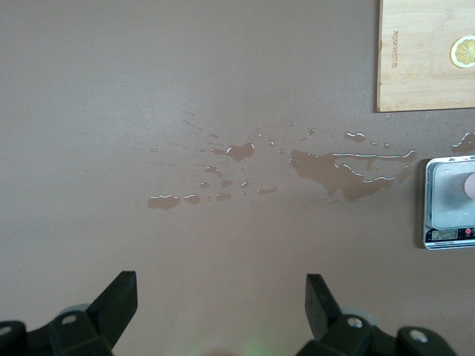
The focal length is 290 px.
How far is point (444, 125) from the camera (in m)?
0.600
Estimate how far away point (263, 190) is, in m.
0.633
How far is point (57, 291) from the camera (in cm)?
68.5
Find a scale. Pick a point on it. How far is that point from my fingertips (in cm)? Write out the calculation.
Where the fingertips would meet: pixel (221, 289), depth ≈ 16.4 cm
Scale: pixel (449, 189), depth ≈ 58.5 cm
Forward = object depth - fingertip depth = 58.5 - 16.4 = 42.1 cm
Right of the fingertips ≈ 44.1 cm
Down from the fingertips ≈ -4.5 cm
Straight-line distance = sqrt(forward^2 + right^2 + down^2) = sqrt(42.1^2 + 44.1^2 + (-4.5)^2) = 61.1 cm
